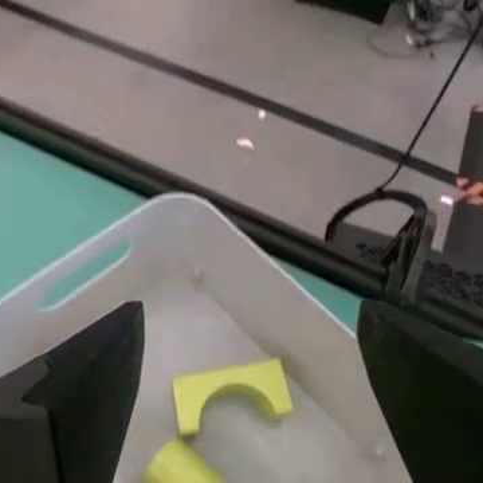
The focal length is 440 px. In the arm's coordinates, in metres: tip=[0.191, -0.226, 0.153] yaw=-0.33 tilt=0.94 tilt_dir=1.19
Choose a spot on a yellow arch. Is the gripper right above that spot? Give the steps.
Yellow arch: pixel (232, 389)
Where the gripper would land: (208, 432)
Offset right in the picture ≈ 0.013 m
Offset up in the picture ≈ 0.020 m
Picture right, in the arm's axes = (cos(yaw), sin(yaw)) = (cos(-0.33), sin(-0.33)) = (0.946, -0.324)
Picture up, in the arm's axes = (-sin(yaw), cos(yaw)) = (0.324, 0.946)
Move = offset right × picture right + offset up × picture up = 0.013 × (0.946, -0.324) + 0.020 × (0.324, 0.946) = (0.019, 0.015) m
Target = tip + move = (0.191, -0.226) + (0.019, 0.015) = (0.210, -0.211) m
Distance to move = √(0.019² + 0.015²) = 0.024 m
Lined up (within 0.02 m)? 0.024 ≥ 0.02, so no
